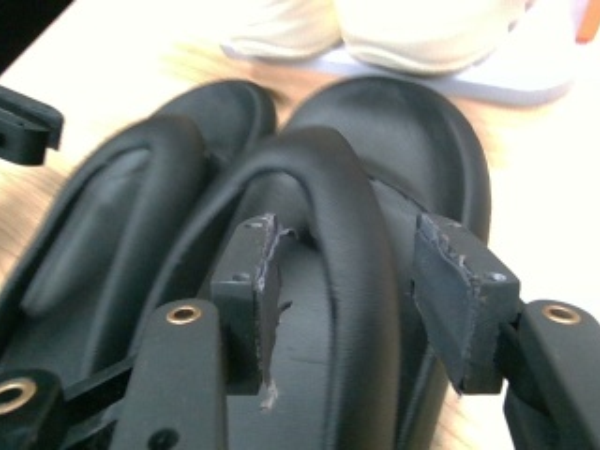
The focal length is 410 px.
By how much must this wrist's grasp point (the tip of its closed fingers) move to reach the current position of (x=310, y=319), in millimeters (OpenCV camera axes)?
(-8, 32, 55)

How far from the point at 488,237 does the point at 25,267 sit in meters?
0.209

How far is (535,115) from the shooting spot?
0.611ft

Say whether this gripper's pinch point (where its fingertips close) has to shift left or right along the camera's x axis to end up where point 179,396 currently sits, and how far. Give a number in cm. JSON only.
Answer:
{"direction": "left", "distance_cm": 2.8}

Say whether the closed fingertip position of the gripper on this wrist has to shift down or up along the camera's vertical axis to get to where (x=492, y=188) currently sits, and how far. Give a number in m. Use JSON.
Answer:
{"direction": "up", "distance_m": 0.023}

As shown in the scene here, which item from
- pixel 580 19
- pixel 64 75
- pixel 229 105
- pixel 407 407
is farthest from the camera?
pixel 64 75

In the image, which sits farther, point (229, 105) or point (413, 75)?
point (229, 105)

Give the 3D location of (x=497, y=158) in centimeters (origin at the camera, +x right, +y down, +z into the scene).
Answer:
(9.1, -3.0, 18.3)

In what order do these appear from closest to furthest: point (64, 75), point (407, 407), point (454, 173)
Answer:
1. point (407, 407)
2. point (454, 173)
3. point (64, 75)

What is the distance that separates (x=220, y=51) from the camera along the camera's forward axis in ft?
1.009

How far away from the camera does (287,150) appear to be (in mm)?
146

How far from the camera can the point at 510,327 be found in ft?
0.230

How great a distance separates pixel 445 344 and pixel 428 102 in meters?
0.133

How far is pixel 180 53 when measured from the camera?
0.328m

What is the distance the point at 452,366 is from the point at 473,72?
0.164 metres

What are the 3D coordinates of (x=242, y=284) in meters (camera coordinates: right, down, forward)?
(-0.010, 0.010, 0.072)

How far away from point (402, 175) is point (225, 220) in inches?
3.08

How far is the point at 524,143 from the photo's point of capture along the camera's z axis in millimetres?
182

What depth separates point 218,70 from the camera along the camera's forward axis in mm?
298

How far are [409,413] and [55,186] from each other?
0.954 feet

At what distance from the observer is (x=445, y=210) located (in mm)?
163

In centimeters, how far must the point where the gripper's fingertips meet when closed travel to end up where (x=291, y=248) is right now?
6.8

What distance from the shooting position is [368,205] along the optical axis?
129 millimetres

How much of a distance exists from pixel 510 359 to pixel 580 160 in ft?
0.455

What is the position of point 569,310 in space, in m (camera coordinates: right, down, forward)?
(0.046, 0.015, 0.067)

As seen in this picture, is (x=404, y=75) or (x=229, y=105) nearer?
(x=404, y=75)
